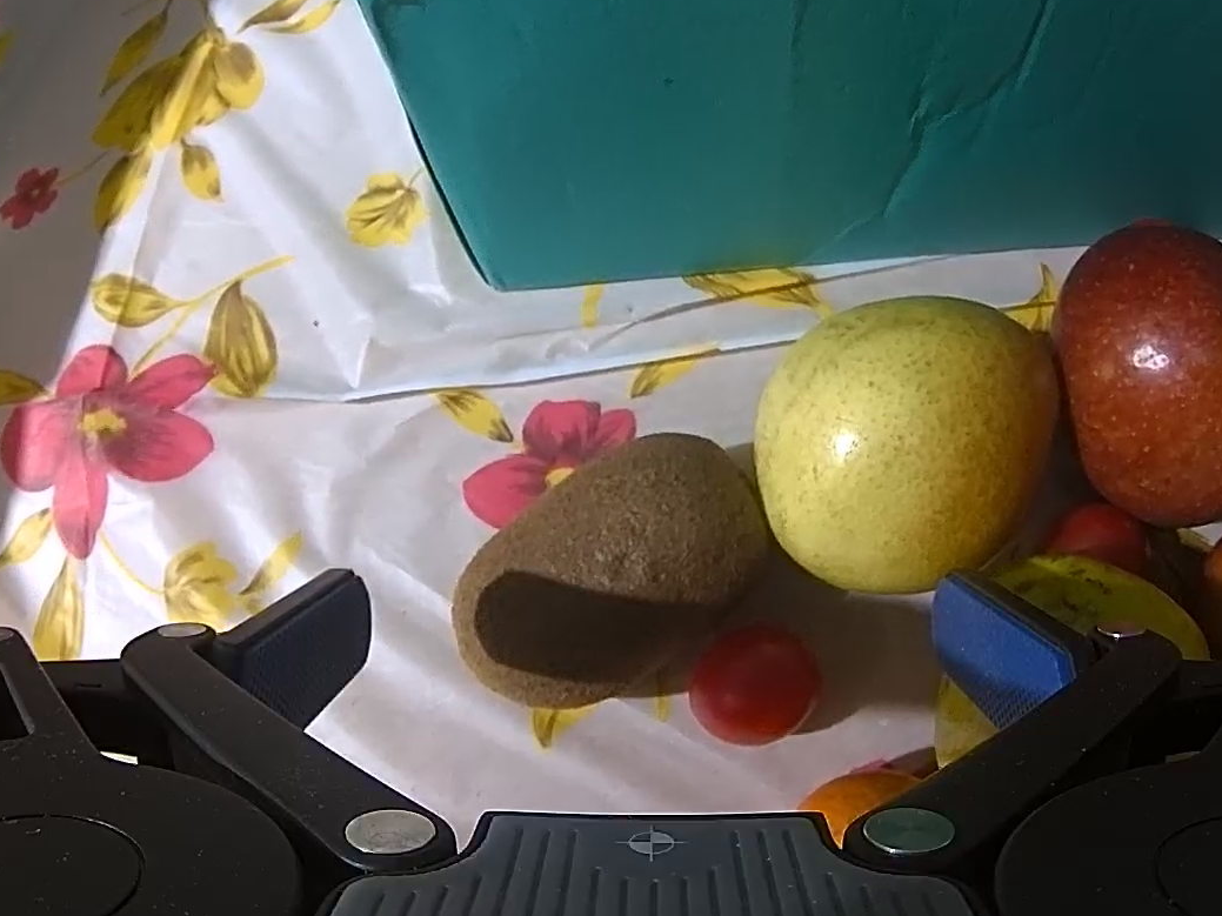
Where in the image can you see a teal box? -> (881, 105)
Is there a kiwi in this image? True or false? -> true
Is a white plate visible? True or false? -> false
